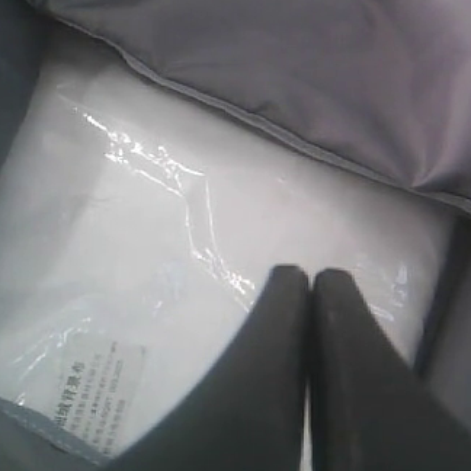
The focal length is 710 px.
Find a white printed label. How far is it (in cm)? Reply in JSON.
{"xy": [101, 374], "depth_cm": 29.2}
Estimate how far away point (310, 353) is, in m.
0.10
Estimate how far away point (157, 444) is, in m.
0.07
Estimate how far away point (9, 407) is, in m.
0.25
